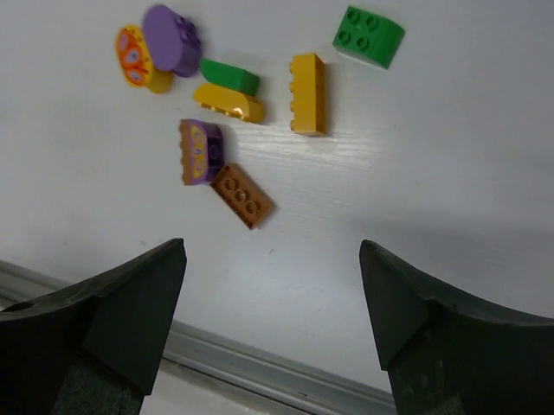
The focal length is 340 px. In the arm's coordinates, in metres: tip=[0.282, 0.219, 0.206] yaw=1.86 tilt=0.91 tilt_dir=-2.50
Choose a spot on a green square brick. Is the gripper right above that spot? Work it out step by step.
Green square brick: at (366, 36)
Where the gripper would land: (357, 219)
Gap right in the image ≈ 0.012 m
Gap up in the image ≈ 0.148 m
Image right, in the arm's axes = (cos(yaw), sin(yaw)) = (cos(1.86), sin(1.86)) = (-0.285, 0.958)
Image up, in the arm's axes = (-sin(yaw), cos(yaw)) = (-0.958, -0.285)
Move = gap right · image right + gap up · image up = 0.012 · (-0.285, 0.958) + 0.148 · (-0.958, -0.285) = (-0.145, -0.031) m
Goal = tip + move = (0.282, 0.219) + (-0.145, -0.031) = (0.137, 0.188) m
Length of the move = √((-0.145)² + (-0.031)²) = 0.148 m
Lined up (within 0.02 m)? 0.148 ≥ 0.02, so no
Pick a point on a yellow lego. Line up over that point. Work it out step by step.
Yellow lego: at (306, 68)
Where the gripper would land: (357, 219)
Gap right in the image ≈ -0.034 m
Gap up in the image ≈ 0.125 m
Image right, in the arm's axes = (cos(yaw), sin(yaw)) = (cos(1.86), sin(1.86)) = (-0.285, 0.958)
Image up, in the arm's axes = (-sin(yaw), cos(yaw)) = (-0.958, -0.285)
Move = gap right · image right + gap up · image up = -0.034 · (-0.285, 0.958) + 0.125 · (-0.958, -0.285) = (-0.110, -0.068) m
Goal = tip + move = (0.282, 0.219) + (-0.110, -0.068) = (0.172, 0.151) m
Length of the move = √((-0.110)² + (-0.068)²) = 0.129 m
Lined up already (within 0.02 m)? 0.129 ≥ 0.02, so no
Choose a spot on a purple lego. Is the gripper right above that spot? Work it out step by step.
Purple lego: at (174, 45)
Where the gripper would land: (357, 219)
Gap right in the image ≈ -0.162 m
Gap up in the image ≈ 0.162 m
Image right, in the arm's axes = (cos(yaw), sin(yaw)) = (cos(1.86), sin(1.86)) = (-0.285, 0.958)
Image up, in the arm's axes = (-sin(yaw), cos(yaw)) = (-0.958, -0.285)
Move = gap right · image right + gap up · image up = -0.162 · (-0.285, 0.958) + 0.162 · (-0.958, -0.285) = (-0.109, -0.201) m
Goal = tip + move = (0.282, 0.219) + (-0.109, -0.201) = (0.173, 0.018) m
Length of the move = √((-0.109)² + (-0.201)²) = 0.229 m
Lined up (within 0.02 m)? 0.229 ≥ 0.02, so no
